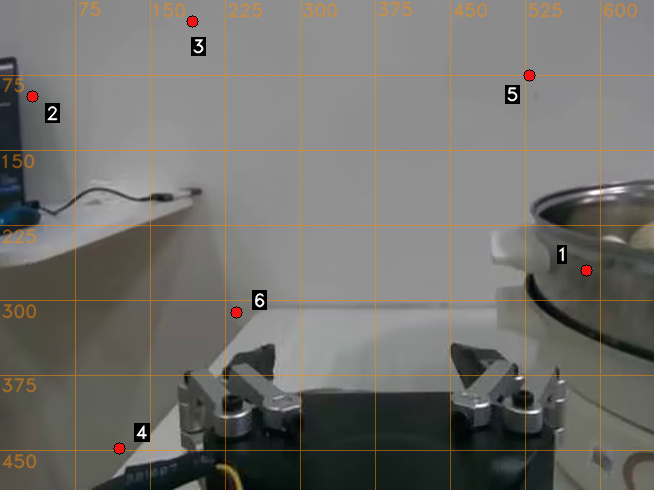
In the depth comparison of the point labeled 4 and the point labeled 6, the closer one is the point labeled 6.
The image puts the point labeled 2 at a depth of 814 millimeters.
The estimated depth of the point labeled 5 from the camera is 599 millimeters.
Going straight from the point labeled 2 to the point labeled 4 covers 770 millimeters.
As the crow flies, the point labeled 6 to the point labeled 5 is 625 millimeters.
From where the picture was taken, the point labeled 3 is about 703 millimeters away.
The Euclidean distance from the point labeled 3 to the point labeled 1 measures 679 millimeters.
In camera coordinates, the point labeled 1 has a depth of 293 millimeters.
